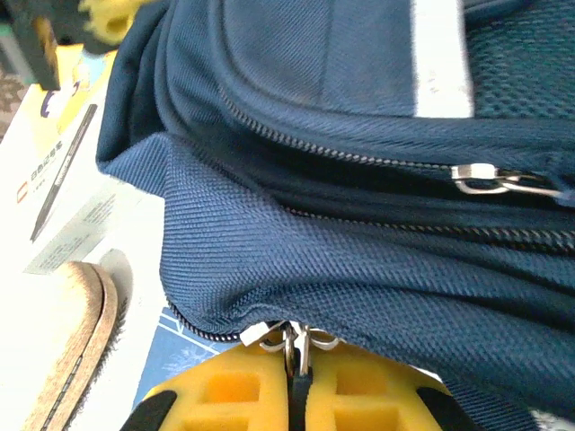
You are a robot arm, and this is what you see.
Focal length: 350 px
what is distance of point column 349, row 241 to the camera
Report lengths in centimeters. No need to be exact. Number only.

6

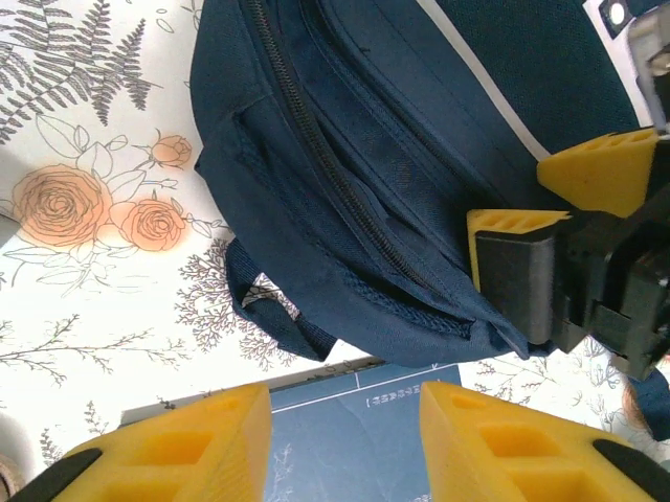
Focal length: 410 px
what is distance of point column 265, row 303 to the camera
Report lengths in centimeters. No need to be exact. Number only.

22

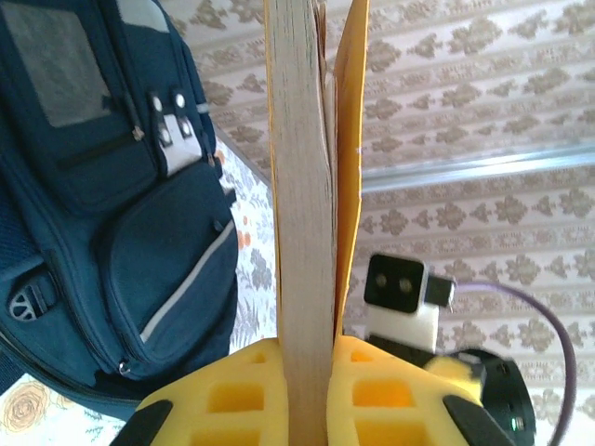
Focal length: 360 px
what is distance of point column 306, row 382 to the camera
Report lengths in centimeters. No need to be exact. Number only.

8

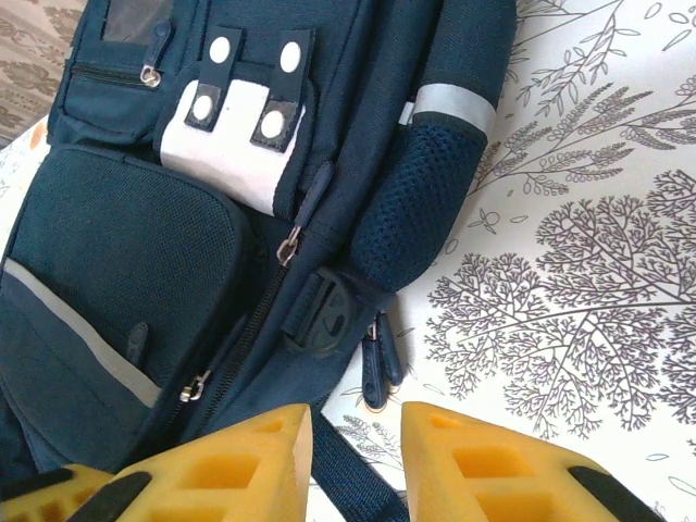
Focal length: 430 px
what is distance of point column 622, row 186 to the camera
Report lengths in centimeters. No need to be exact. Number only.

15

